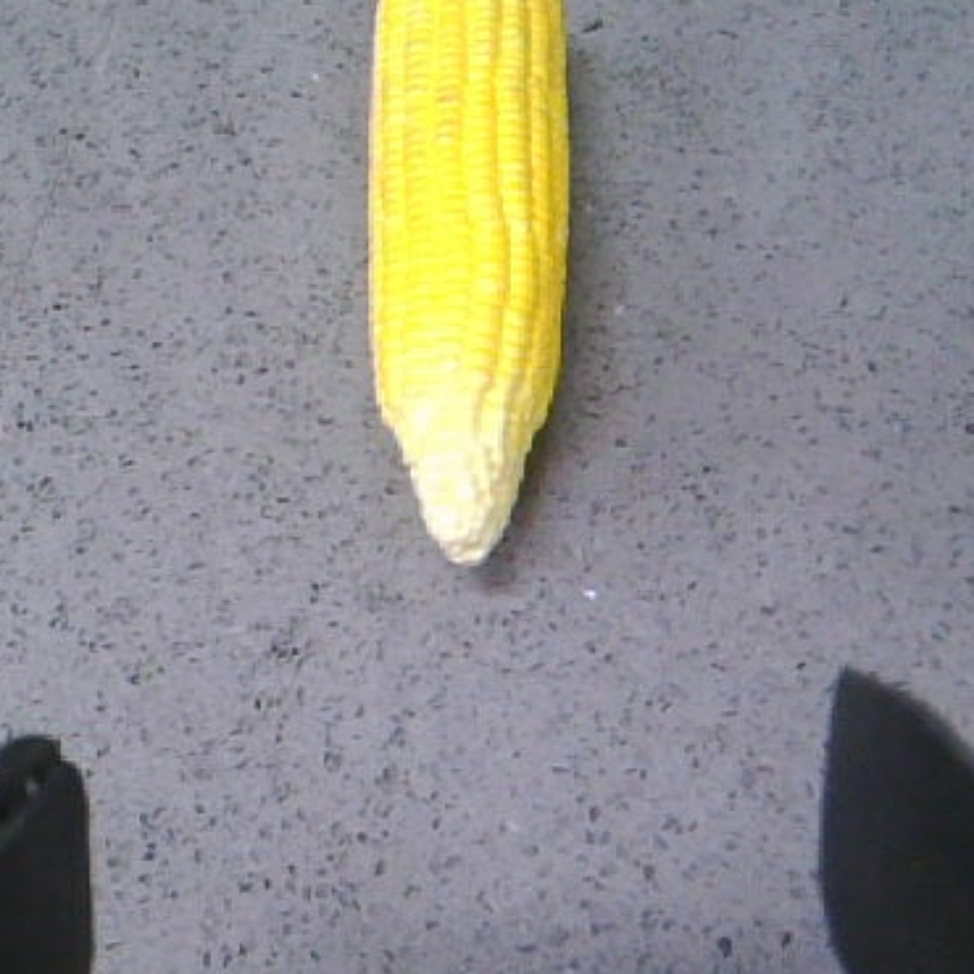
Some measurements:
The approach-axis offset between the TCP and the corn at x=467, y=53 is 0.23 metres.
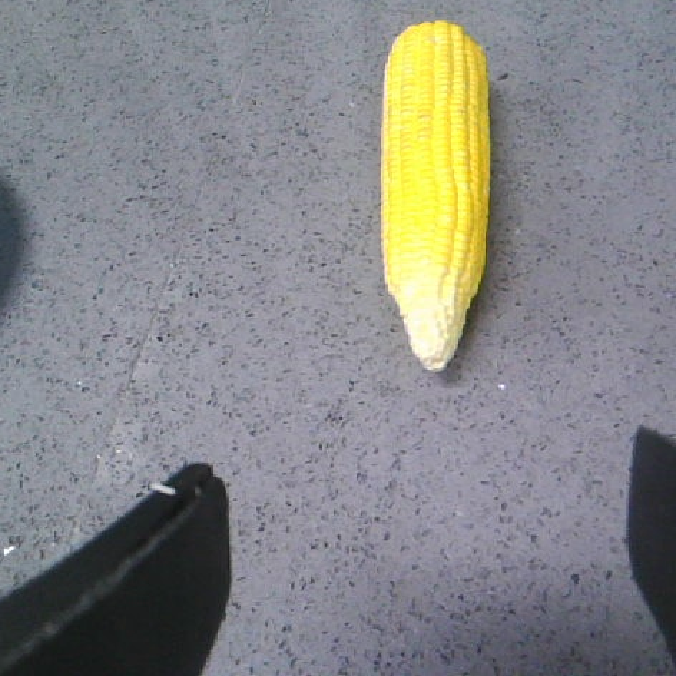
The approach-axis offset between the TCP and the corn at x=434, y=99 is 0.23 metres.
